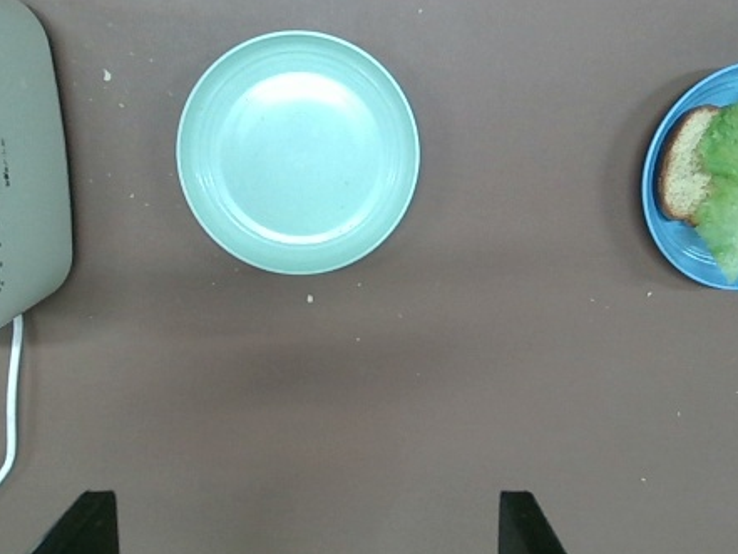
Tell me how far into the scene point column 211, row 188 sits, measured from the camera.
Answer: roughly 53.9 cm
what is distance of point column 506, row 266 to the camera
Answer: roughly 59.0 cm
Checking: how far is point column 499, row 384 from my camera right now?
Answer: roughly 61.7 cm
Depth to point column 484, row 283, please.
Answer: roughly 59.2 cm
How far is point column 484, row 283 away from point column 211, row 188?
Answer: roughly 25.5 cm
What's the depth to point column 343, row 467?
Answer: roughly 62.6 cm
